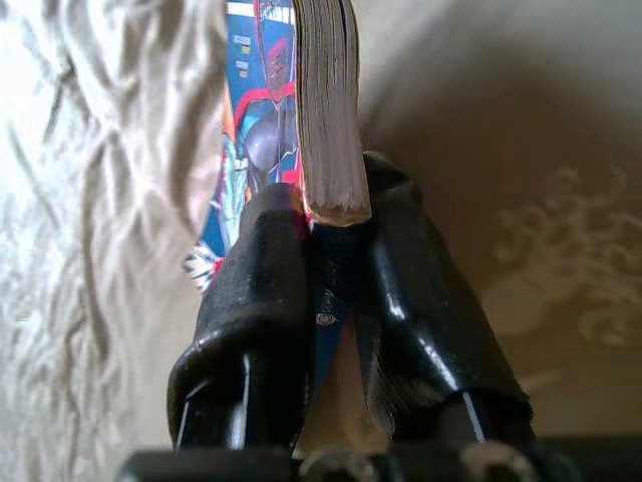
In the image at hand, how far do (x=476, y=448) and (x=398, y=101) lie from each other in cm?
14.6

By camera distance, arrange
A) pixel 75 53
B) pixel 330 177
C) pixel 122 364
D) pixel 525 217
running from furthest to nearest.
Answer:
1. pixel 75 53
2. pixel 122 364
3. pixel 525 217
4. pixel 330 177

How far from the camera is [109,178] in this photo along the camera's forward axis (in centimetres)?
37.7

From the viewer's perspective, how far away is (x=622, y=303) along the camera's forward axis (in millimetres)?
127

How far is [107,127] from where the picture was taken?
15.05 inches

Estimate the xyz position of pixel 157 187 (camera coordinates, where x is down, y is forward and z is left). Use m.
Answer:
(-0.039, 0.315, 0.126)

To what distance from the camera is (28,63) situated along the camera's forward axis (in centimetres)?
53.3

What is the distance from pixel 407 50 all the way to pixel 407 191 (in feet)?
0.398

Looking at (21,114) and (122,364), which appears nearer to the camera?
(122,364)

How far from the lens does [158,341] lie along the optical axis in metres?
0.313

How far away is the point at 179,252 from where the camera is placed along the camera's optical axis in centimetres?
29.6

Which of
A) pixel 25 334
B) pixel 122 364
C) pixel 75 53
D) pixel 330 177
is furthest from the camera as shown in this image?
pixel 25 334

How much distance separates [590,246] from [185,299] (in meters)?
0.248

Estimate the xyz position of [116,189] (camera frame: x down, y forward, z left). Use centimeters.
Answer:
(-4.4, 36.5, 18.4)

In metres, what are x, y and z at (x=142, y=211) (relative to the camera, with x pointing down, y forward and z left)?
(-0.021, 0.331, 0.145)

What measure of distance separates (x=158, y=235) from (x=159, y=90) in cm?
11.5

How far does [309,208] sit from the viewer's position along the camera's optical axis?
6.5 centimetres

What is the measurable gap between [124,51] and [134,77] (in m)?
0.037

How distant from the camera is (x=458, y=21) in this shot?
15.7cm

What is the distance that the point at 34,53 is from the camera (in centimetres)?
51.9

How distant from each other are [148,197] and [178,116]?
0.231 ft

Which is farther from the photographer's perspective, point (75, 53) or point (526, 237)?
point (75, 53)

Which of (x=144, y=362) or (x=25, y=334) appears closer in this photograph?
(x=144, y=362)
